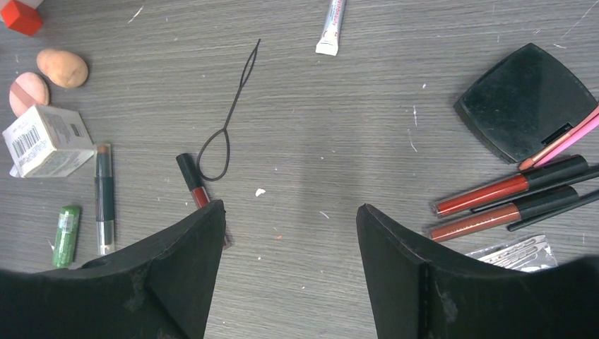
Suppose the gripper grabbed at its current spot and missed the black cap at (190, 173); from the camera's view, was the black cap at (190, 173) to the right or left of the miss?
Left.
Suppose the black cap at (190, 173) gets carried past the dark red gloss tube at (560, 169) to its far side. Would it go right or left across the image?
Right.
